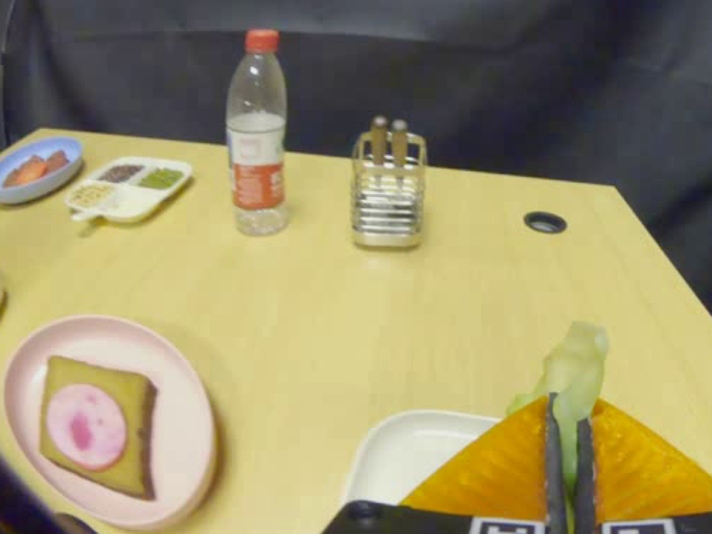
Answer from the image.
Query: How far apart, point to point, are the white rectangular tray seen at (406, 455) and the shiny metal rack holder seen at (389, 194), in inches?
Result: Approximately 11.8 in.
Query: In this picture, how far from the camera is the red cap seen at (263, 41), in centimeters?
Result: Approximately 39.8 cm.
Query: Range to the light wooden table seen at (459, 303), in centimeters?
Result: Approximately 40.7 cm.
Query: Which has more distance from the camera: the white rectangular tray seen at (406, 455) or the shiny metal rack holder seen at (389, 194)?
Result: The shiny metal rack holder.
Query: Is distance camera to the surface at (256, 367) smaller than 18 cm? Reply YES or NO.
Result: NO.
